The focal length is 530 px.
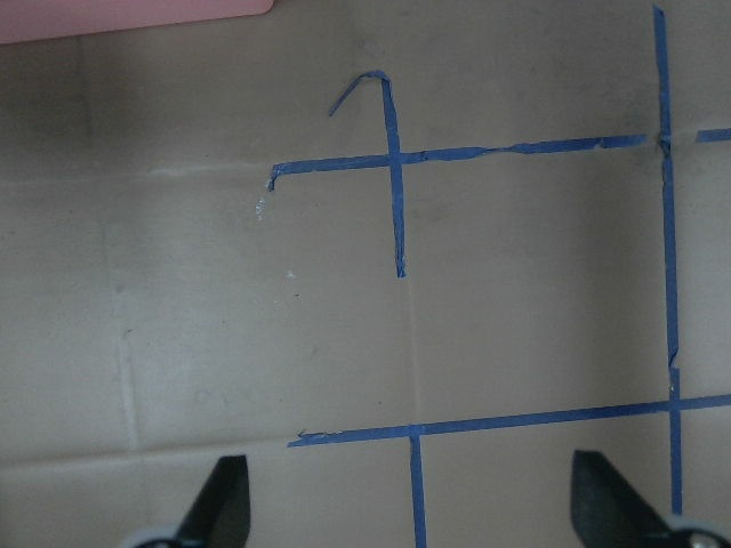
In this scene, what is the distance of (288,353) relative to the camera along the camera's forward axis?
46.9 cm

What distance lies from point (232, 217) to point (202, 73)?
0.400ft

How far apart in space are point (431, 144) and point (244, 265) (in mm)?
192

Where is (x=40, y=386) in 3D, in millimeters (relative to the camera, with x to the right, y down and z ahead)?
(-287, 99, 463)

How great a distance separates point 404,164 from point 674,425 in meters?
0.34

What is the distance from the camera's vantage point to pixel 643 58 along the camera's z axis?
457mm

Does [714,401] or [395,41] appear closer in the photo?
[395,41]

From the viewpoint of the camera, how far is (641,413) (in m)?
0.49

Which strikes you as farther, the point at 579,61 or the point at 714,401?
the point at 714,401

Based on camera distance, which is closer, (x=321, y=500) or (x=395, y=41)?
(x=395, y=41)

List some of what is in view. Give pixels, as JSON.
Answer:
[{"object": "box", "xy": [136, 13]}]

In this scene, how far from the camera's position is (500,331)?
1.555ft

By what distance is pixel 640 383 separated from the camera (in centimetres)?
48.3

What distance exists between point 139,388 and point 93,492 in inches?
4.16

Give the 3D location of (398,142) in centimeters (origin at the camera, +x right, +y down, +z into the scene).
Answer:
(2.6, -11.3, 45.6)

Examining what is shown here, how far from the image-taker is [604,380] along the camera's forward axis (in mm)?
482

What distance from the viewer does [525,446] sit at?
0.48 meters

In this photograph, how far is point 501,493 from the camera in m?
0.49
